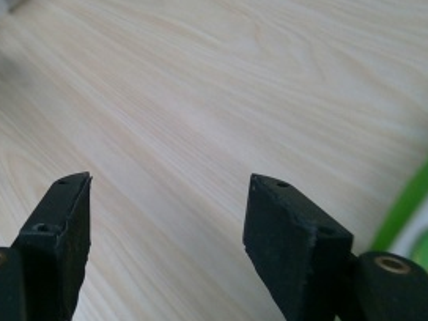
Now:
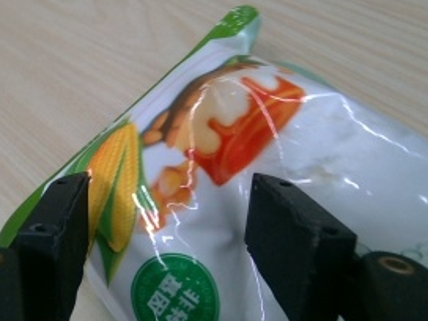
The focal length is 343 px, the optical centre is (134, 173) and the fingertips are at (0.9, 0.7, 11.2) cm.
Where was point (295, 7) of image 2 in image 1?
out of view
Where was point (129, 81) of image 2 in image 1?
[302, 112]
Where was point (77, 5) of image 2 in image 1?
[240, 45]
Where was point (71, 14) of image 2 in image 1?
[235, 53]
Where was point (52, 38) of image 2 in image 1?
[220, 75]
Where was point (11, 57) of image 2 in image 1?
[183, 91]
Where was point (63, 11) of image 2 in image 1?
[227, 51]
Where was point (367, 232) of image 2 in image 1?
out of view
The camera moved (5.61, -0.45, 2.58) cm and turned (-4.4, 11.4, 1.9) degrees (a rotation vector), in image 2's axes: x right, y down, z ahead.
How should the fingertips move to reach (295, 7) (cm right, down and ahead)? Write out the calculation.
Match in image 1: out of view, so can't triangulate
Estimated depth ≈ 18.3 cm
Right of the camera = (x − centre x) × depth / focal length = (295 − 134) × 18.3 / 343 = 8.6 cm
Down from the camera = (y − centre y) × depth / focal length = (7 − 173) × 18.3 / 343 = -8.9 cm
From the fingertips = (right, down, depth) − fingertips = (8.6, -8.9, 18.3) − (0.9, 0.7, 11.2) = (7.7, -9.6, 7.1) cm
Would closing now pinch that exact spot? no
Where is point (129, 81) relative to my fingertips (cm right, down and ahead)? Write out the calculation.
Match in image 1: (302, 112)
Lens distortion: small
Without the rotation = (302, 112) rotated by (4.4, -11.4, -1.9) degrees = (224, 86)
Parallax in x = 224 − 129 = 95 px
Pixels from centre = 224 − 134 = 90 px
Depth = (focal length × move right − pixels from centre × move ahead) / parallax = (343 × 5.61 − 90 × 2.58) / 95 = (1924.23 − 232.2) / 95 = 1692.03 / 95 = 17.8 cm
Right of the camera = (x − centre x) × depth / focal length = (129 − 134) × 17.8 / 343 = -0.3 cm
Down from the camera = (y − centre y) × depth / focal length = (81 − 173) × 17.8 / 343 = -4.8 cm
From the fingertips = (right, down, depth) − fingertips = (-0.3, -4.8, 17.8) − (0.9, 0.7, 11.2) = (-1.2, -5.5, 6.6) cm
Would closing now pinch that exact spot? no
